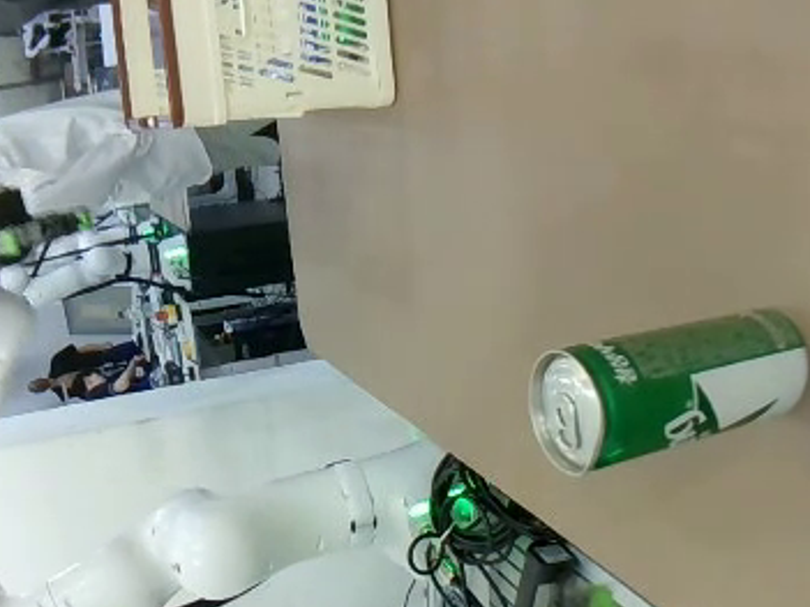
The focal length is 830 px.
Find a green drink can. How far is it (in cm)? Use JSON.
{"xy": [617, 400], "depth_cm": 31.2}
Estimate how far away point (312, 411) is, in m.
2.12
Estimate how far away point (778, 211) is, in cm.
35.3
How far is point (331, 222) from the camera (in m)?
0.96
